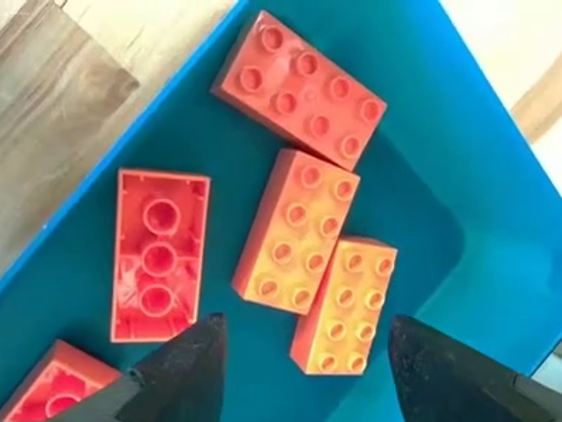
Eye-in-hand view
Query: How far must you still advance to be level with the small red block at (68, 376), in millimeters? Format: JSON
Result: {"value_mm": 51}
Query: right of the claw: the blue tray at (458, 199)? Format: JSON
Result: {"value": true}
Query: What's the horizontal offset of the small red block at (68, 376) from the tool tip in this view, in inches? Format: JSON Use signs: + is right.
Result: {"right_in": -3.5}
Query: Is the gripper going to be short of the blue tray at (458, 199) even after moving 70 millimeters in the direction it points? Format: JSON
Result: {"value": true}
